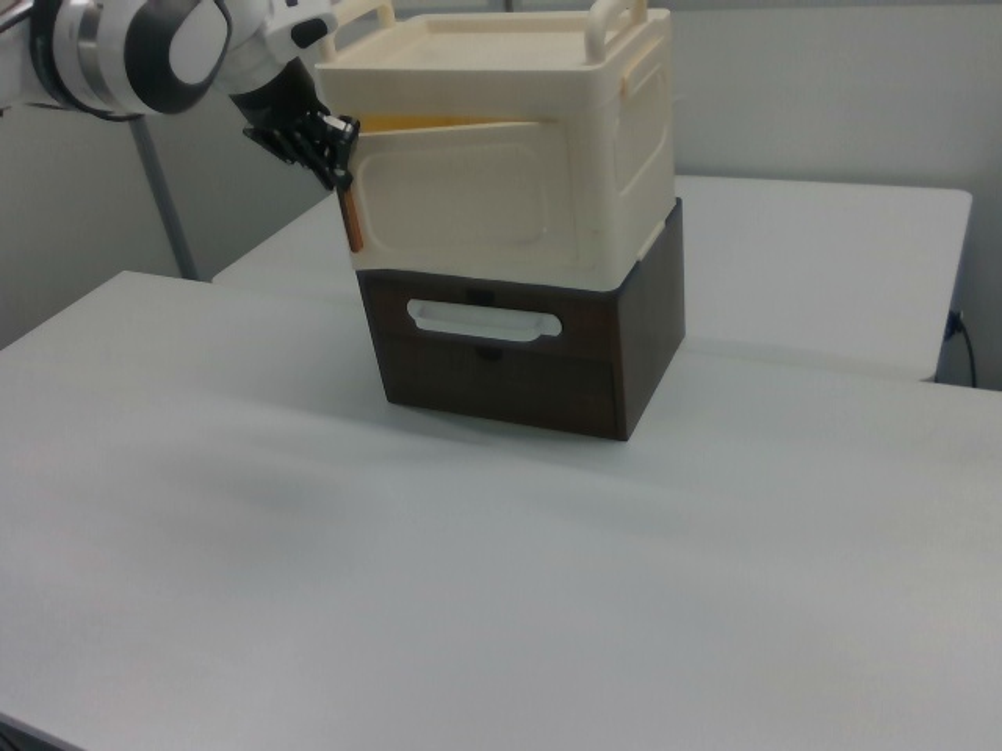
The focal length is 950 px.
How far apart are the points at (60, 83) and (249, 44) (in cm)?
15.7
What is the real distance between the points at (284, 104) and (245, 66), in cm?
6.0
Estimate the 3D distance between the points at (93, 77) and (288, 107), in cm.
19.5
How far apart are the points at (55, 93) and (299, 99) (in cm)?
21.4
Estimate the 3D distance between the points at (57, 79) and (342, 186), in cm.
32.1
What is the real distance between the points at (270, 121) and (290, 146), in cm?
6.6
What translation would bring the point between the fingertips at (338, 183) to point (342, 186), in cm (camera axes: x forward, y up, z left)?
-1.7, -0.7, -0.6
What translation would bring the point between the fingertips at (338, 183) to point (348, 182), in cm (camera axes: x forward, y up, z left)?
-2.0, -0.2, -1.3
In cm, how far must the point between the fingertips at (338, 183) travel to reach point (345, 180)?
2.5
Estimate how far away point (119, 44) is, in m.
0.709
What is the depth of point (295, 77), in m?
0.878
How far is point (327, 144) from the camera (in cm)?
96.8
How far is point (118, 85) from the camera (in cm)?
72.8
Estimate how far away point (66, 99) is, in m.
0.770
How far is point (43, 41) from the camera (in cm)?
74.0
